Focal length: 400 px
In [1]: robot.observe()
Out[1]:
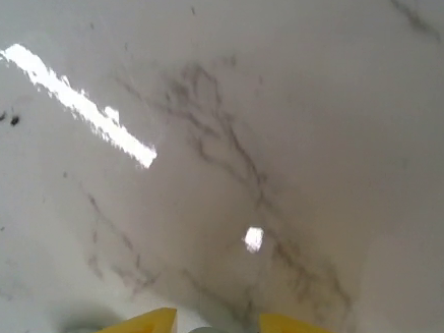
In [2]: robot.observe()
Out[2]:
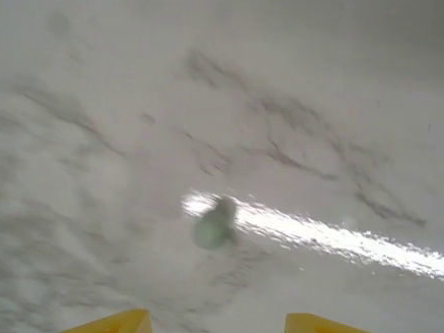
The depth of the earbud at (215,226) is twenty centimetres.
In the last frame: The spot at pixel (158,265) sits twenty-three centimetres from the camera.
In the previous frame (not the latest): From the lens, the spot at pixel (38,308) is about eleven centimetres away.
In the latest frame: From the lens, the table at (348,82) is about sixteen centimetres away.
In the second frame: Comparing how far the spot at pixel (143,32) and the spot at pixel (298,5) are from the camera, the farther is the spot at pixel (143,32).
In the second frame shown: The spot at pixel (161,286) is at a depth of twenty-four centimetres.
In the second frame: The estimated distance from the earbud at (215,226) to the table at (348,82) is nine centimetres.
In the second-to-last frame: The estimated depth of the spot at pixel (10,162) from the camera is nine centimetres.
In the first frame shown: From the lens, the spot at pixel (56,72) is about eight centimetres away.
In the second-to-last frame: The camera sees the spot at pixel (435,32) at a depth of seven centimetres.
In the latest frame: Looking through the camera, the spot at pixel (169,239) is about twenty-two centimetres away.
